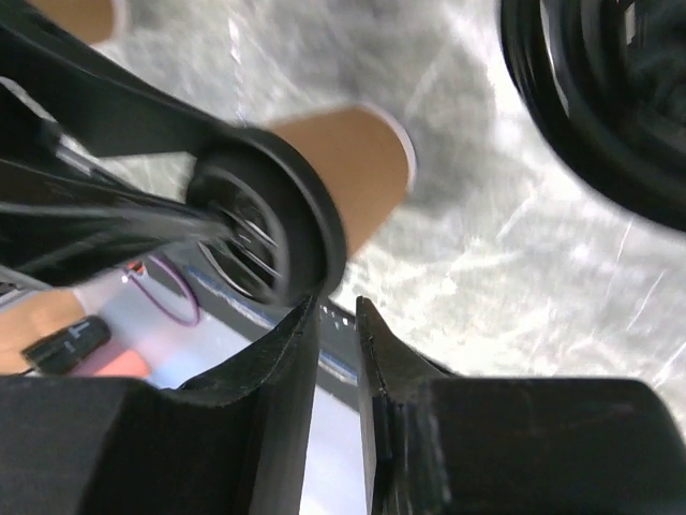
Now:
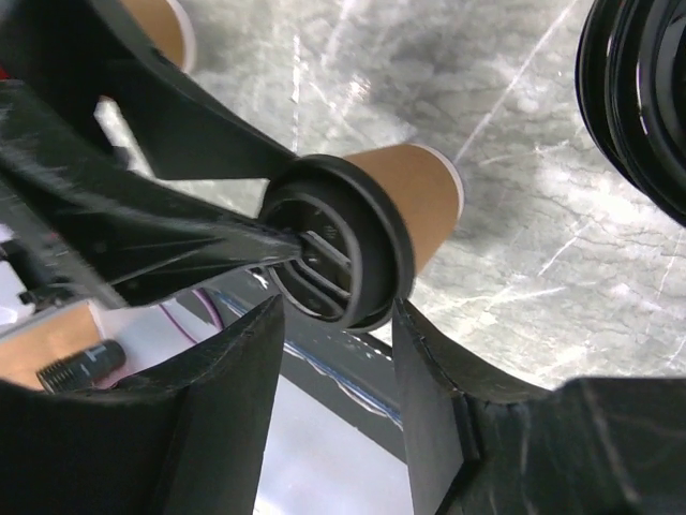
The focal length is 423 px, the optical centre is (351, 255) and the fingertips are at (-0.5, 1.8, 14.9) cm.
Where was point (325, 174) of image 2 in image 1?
[247, 147]
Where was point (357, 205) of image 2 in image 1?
[280, 180]
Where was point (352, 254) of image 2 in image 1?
[275, 235]
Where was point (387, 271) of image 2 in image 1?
[318, 250]
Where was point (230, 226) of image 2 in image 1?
[135, 209]
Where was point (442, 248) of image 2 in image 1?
[396, 214]
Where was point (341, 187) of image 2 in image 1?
[264, 161]
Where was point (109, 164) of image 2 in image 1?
out of view
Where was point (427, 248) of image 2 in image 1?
[370, 218]
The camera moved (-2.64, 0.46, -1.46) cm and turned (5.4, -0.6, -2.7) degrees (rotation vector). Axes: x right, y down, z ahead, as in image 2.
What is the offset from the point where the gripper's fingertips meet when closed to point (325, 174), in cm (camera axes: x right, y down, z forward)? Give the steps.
Same point in image 1: (247, 147)
Lens distortion: small
With the camera's turn undone = (247, 147) rotated by (-5.4, 0.6, 2.7) degrees = (258, 184)
Disparity in x = 258 - 325 = -67 px
Pixels from centre = 258 - 351 = -93 px
Depth = (focal length * move right - pixels from centre * move ahead) / disparity = (423 * (-2.64) - (-93) * (-1.46)) / (-67) = (-1116.72 - 135.78) / (-67) = -1252.5 / (-67) = 18.7 cm
Right of the camera = (x - centre x) * depth / focal length = (325 - 351) * 18.7 / 423 = -1.1 cm
Down from the camera = (y - centre y) * depth / focal length = (174 - 255) * 18.7 / 423 = -3.6 cm
Offset = (right, down, depth) - fingertips = (-1.1, -3.6, 18.7) - (-0.5, 1.8, 14.9) = (-0.6, -5.4, 3.8) cm
If I closed now, would that point be between the fingertips? no
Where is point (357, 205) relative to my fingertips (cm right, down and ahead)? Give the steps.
Same point in image 1: (280, 180)
Lens distortion: small
With the camera's turn undone = (280, 180) rotated by (-5.4, 0.6, 2.7) degrees = (288, 218)
Disparity in x = 288 - 357 = -69 px
Pixels from centre = 288 - 351 = -63 px
Depth = (focal length * move right - pixels from centre * move ahead) / disparity = (423 * (-2.64) - (-63) * (-1.46)) / (-69) = (-1116.72 - 91.98) / (-69) = -1208.7 / (-69) = 17.5 cm
Right of the camera = (x - centre x) * depth / focal length = (357 - 351) * 17.5 / 423 = 0.2 cm
Down from the camera = (y - centre y) * depth / focal length = (205 - 255) * 17.5 / 423 = -2.1 cm
Offset = (right, down, depth) - fingertips = (0.2, -2.1, 17.5) - (-0.5, 1.8, 14.9) = (0.7, -3.9, 2.6) cm
If I closed now, would that point be between the fingertips? no
